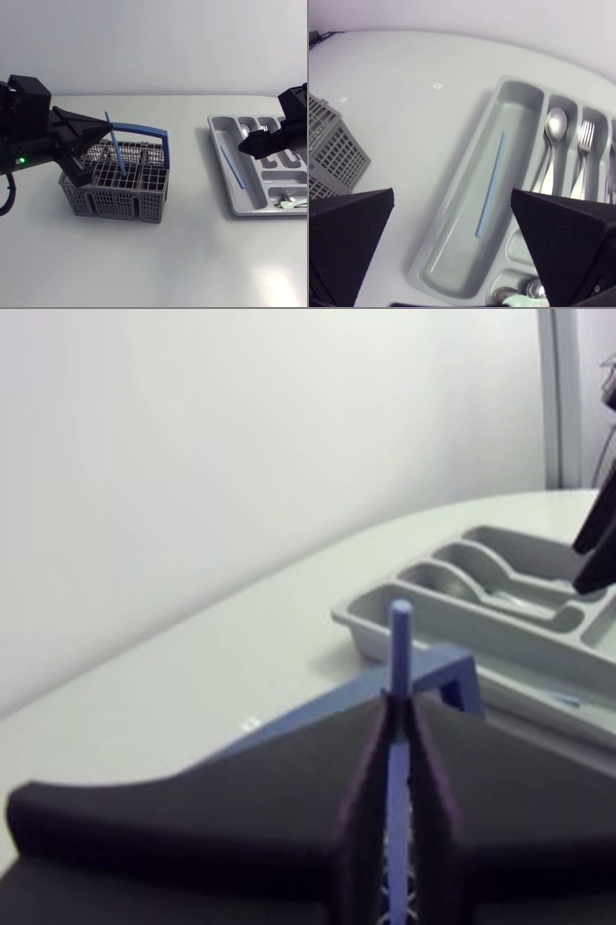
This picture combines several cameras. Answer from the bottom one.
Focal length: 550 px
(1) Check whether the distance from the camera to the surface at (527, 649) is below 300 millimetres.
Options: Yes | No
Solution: No
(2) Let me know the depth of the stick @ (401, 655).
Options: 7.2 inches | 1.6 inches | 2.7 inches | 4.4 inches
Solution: 4.4 inches
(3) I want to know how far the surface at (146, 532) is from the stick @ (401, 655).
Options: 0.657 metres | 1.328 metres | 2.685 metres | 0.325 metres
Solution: 0.657 metres
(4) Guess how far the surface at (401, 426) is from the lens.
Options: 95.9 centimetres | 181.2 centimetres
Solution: 95.9 centimetres
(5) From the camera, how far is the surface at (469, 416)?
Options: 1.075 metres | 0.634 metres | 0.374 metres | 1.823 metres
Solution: 1.075 metres
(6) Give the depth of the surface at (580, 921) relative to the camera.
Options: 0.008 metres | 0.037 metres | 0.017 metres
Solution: 0.037 metres
